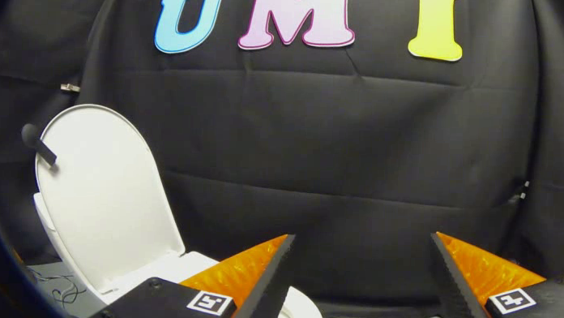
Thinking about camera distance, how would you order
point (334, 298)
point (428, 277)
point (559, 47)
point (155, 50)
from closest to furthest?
point (559, 47) < point (428, 277) < point (334, 298) < point (155, 50)

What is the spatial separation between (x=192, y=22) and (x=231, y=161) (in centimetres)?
60.8

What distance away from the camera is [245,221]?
82.9 centimetres

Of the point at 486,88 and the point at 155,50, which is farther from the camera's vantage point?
the point at 155,50

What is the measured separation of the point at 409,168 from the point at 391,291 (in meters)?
0.480

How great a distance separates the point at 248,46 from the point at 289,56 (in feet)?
0.504

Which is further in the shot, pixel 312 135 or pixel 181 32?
pixel 181 32

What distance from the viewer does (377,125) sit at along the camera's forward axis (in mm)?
661

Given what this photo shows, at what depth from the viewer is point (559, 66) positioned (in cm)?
36.1

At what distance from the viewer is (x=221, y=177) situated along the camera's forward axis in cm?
83.7

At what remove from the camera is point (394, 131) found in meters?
0.647

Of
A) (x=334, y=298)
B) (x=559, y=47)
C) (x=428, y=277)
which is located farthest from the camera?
(x=334, y=298)

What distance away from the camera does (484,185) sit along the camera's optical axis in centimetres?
57.1

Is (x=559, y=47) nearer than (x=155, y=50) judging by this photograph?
Yes

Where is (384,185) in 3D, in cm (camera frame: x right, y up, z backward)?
(27.0, -8.5, -67.2)

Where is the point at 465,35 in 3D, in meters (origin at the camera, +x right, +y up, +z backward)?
(0.495, 0.404, -0.538)

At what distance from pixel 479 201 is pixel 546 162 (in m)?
0.236

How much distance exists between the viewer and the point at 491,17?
1.620 ft

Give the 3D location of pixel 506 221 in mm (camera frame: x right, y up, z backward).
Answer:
(629, -240, -557)

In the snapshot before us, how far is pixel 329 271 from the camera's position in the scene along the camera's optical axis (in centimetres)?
77.2

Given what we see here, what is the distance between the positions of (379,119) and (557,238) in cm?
62.1

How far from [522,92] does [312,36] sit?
654 mm

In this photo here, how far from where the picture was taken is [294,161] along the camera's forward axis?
0.750m
